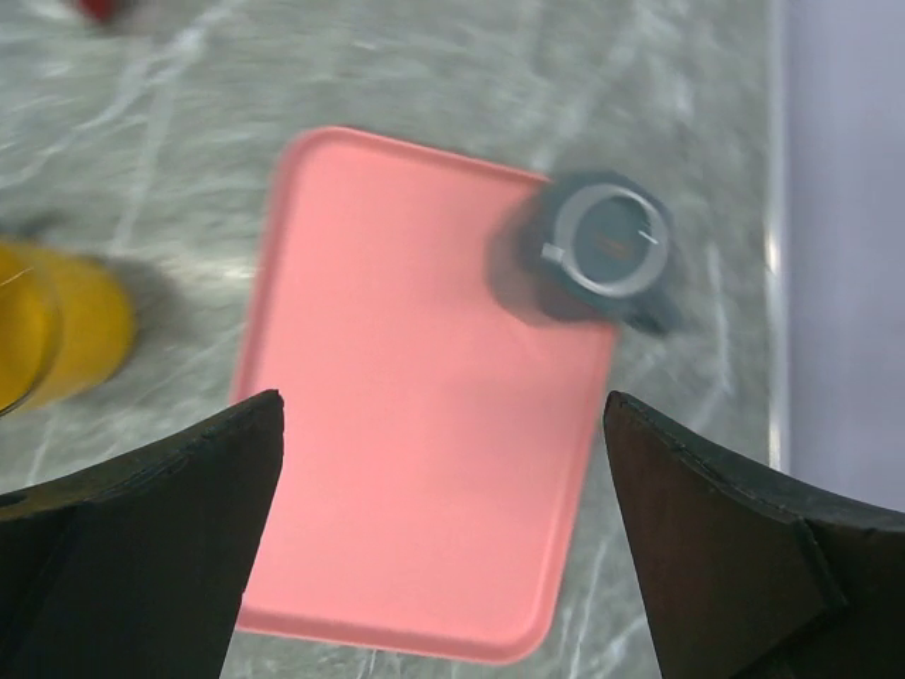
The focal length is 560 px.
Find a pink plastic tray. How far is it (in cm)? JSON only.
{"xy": [441, 413], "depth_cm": 35.2}
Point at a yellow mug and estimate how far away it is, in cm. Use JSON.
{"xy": [67, 321], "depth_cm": 25.5}
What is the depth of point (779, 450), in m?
0.386
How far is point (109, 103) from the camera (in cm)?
32.3
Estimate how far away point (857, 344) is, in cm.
36.0
